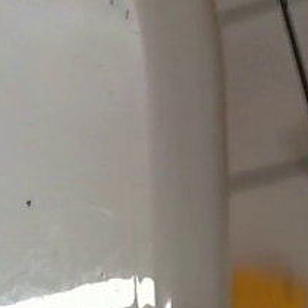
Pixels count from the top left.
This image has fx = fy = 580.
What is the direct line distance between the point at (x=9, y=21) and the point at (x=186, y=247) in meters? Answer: 0.102 m
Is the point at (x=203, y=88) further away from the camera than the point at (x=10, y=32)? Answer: No
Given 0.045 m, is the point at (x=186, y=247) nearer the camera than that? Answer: No
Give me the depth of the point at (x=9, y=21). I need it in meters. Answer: 0.146 m
